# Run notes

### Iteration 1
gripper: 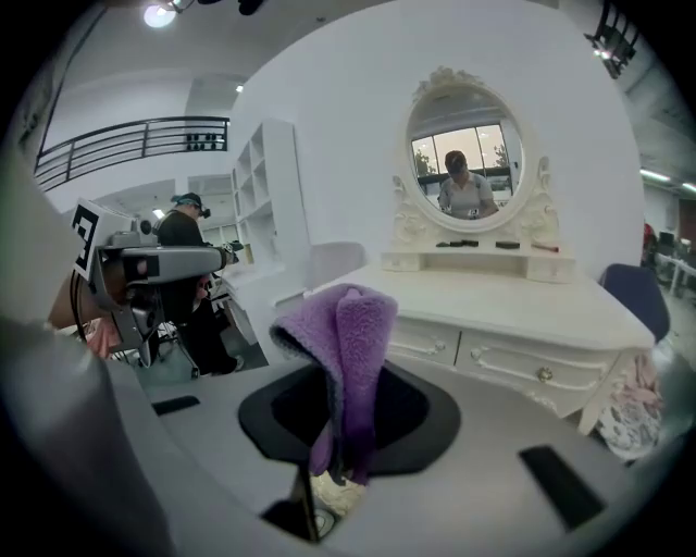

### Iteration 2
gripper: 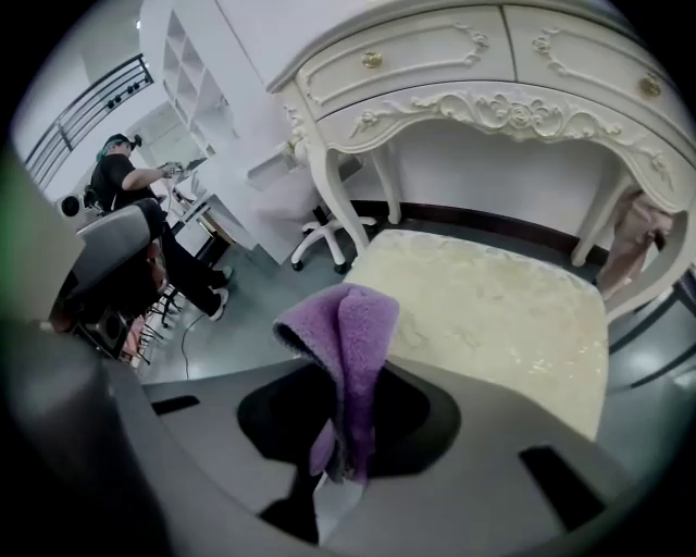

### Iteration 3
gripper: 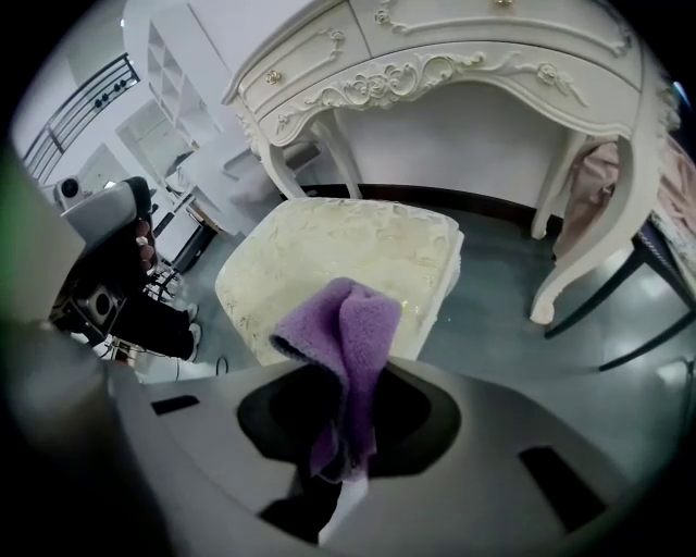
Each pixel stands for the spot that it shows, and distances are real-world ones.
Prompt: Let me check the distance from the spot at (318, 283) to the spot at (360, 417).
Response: approximately 11.9 cm

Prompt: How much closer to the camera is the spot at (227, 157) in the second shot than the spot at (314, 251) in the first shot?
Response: 55.9 cm

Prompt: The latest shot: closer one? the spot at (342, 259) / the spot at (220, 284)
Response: the spot at (342, 259)

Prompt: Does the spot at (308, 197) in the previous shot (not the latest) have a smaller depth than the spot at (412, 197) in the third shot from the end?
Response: yes

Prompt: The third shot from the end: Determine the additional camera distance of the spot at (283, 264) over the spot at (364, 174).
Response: approximately 34.9 cm

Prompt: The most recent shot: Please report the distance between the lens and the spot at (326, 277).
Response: approximately 16.2 cm

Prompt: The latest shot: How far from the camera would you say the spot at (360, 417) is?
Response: approximately 7.8 cm

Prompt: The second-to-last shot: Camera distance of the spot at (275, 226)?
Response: approximately 96.0 cm

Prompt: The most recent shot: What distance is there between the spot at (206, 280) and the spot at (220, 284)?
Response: approximately 153.5 cm

